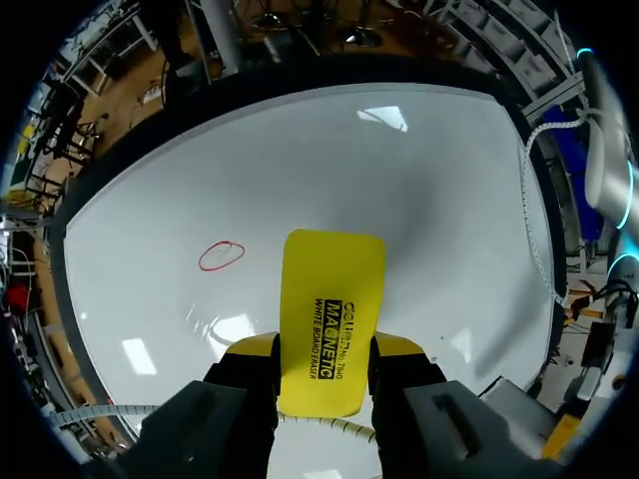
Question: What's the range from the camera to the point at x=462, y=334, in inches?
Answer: 7.6 in, roughly.

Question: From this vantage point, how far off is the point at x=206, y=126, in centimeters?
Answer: I'd say 18.5 cm.

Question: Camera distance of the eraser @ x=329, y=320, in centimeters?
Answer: 9.2 cm, roughly.

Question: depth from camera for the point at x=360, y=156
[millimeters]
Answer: Estimated at 194 mm.

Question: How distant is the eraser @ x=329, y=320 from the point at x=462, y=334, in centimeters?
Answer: I get 20.2 cm.

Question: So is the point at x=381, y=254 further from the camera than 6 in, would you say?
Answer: No.

